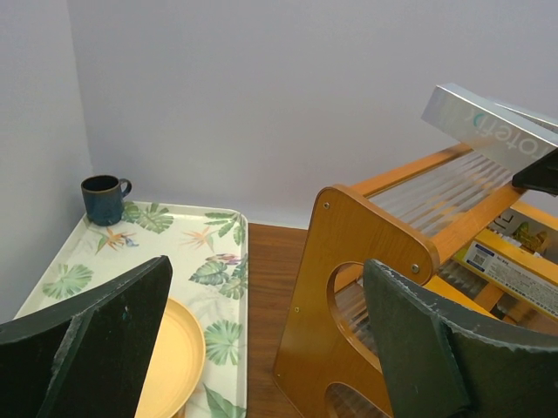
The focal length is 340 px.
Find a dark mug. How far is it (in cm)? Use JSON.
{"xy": [103, 193], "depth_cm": 59.1}
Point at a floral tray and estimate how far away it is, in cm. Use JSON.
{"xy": [204, 239], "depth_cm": 64.5}
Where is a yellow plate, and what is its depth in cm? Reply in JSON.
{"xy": [175, 369], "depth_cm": 42.6}
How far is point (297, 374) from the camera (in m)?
0.393
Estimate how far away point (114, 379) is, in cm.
9.7
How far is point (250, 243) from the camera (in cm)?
66.7
